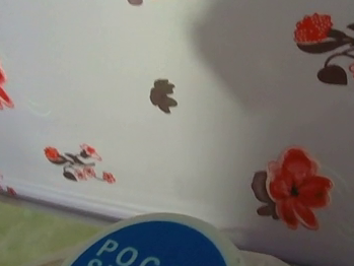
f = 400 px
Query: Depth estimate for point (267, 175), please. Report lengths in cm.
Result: Approx. 42.8cm.
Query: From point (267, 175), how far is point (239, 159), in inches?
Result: Approx. 1.3in.
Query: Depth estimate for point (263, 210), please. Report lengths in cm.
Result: Approx. 46.3cm.
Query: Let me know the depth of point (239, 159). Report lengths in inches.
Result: Approx. 17.1in.
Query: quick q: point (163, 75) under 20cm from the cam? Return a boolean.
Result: False
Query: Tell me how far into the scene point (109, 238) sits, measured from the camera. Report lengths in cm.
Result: Approx. 7.3cm.
